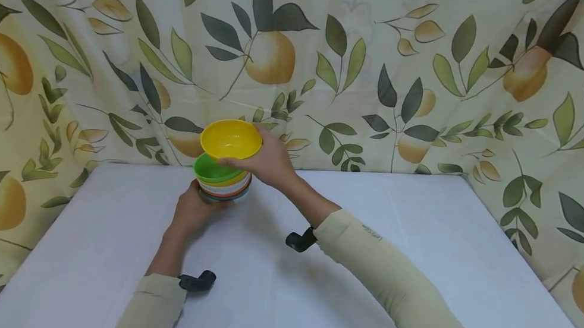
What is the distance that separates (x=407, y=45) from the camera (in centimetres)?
53.7

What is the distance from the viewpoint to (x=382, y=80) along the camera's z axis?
0.588 metres

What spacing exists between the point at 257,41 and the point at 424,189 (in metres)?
0.580

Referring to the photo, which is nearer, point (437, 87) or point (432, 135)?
point (437, 87)

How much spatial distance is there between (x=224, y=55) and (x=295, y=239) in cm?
38.4

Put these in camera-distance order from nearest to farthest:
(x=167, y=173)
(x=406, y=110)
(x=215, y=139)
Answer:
(x=215, y=139) → (x=406, y=110) → (x=167, y=173)

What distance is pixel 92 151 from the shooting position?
0.696 m

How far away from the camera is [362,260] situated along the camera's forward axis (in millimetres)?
398

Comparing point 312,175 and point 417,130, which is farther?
point 312,175

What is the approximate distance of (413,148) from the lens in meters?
0.739

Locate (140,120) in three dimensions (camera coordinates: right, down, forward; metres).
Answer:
(-0.340, -0.107, 0.628)

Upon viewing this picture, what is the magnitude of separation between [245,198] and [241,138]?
0.565 feet

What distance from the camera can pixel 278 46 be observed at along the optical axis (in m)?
0.519

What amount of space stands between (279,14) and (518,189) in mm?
638

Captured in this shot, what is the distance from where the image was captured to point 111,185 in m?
0.662

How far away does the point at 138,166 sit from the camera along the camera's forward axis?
2.417 feet

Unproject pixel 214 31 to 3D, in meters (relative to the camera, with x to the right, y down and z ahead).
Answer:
(-0.134, -0.255, 0.479)

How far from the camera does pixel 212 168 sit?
2.003 ft

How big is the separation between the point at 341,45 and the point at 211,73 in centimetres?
25.4

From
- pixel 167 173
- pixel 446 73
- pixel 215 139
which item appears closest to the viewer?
pixel 215 139

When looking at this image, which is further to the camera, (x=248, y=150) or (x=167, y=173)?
(x=167, y=173)

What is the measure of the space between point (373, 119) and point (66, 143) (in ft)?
2.285

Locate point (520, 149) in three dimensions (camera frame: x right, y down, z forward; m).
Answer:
(0.481, -0.035, 0.612)
